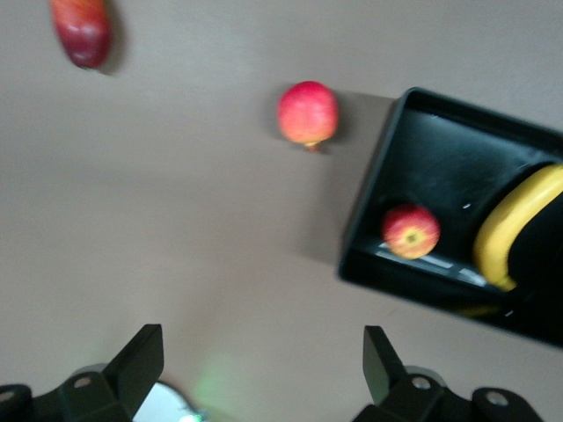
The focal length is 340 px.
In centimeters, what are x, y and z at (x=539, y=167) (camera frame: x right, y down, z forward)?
(34.4, -6.4, 45.5)

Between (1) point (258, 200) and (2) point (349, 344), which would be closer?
(1) point (258, 200)

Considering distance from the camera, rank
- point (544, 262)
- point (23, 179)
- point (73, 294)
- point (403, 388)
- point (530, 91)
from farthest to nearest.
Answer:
point (73, 294) > point (23, 179) > point (544, 262) > point (530, 91) > point (403, 388)

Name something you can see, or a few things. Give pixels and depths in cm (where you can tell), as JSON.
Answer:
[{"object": "apple", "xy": [410, 232], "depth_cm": 43.7}, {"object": "tray", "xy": [366, 220]}, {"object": "pomegranate", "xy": [309, 112], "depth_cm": 40.1}, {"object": "banana", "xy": [519, 225], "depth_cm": 44.3}]

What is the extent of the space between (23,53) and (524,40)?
67.4 cm

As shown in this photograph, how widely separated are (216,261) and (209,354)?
0.621 feet

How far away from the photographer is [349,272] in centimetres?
45.2

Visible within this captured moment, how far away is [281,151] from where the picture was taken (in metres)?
0.489

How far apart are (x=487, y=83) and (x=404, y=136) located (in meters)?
0.119

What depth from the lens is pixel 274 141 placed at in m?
0.485

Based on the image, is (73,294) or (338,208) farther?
(73,294)

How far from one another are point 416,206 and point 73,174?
0.520 metres

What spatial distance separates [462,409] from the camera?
10.0 centimetres

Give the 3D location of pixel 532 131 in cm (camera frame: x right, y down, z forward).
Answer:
(27.8, -9.3, 37.8)

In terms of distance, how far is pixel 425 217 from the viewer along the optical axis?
0.434 m

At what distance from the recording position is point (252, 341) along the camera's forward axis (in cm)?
59.6

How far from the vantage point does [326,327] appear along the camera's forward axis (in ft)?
1.871

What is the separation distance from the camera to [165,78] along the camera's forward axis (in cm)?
47.6
